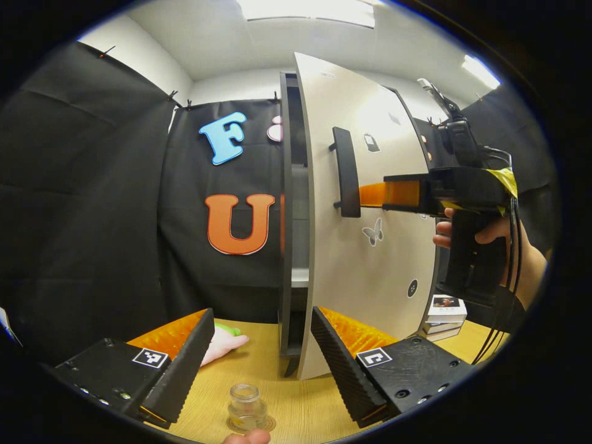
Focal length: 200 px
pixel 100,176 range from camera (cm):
44.9
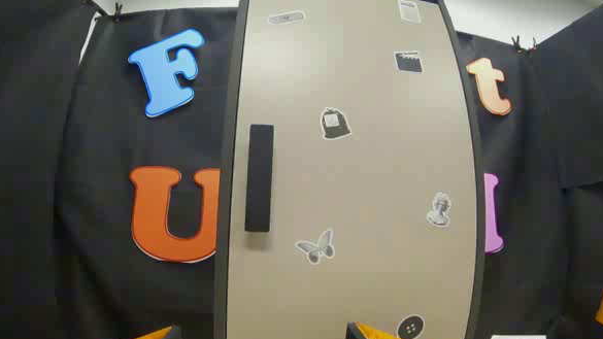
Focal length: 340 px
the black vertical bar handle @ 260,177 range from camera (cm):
40.0
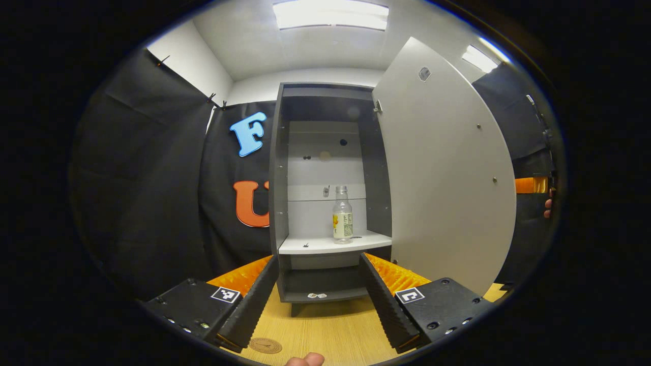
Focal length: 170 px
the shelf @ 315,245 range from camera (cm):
44.4
